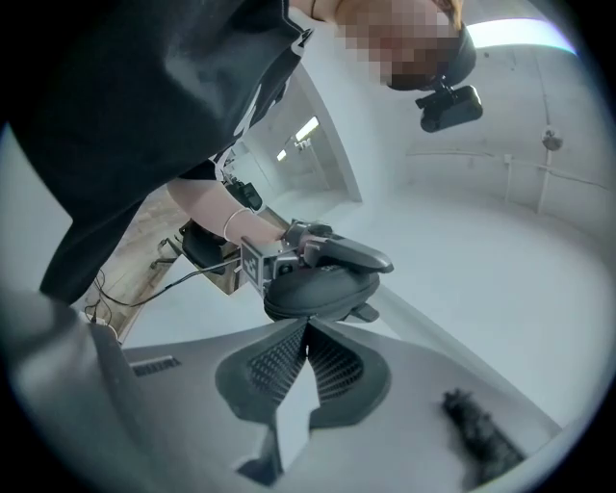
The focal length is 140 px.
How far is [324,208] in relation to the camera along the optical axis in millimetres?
2645

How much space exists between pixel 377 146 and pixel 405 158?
21.60 inches

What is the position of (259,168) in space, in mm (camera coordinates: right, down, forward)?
(-2122, -3227, 5477)

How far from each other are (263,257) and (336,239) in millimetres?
99

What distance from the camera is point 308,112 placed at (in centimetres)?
261.1

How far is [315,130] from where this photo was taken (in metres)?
2.618

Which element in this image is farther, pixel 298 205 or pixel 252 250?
pixel 298 205

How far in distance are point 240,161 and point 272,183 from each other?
165.8 centimetres

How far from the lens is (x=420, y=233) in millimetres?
1053

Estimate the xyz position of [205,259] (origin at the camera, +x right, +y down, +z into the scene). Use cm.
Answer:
(-84.3, 11.6, 102.0)

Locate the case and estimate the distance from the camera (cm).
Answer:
(322, 292), 16.1 cm

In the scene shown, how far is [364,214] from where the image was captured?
154.7 cm

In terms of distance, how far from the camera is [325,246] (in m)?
0.195

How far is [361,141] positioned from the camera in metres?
1.302

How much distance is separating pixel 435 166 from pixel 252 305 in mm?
2639

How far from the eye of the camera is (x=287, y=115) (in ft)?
10.903

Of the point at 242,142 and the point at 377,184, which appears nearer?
the point at 377,184

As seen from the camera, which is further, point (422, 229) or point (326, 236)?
point (422, 229)
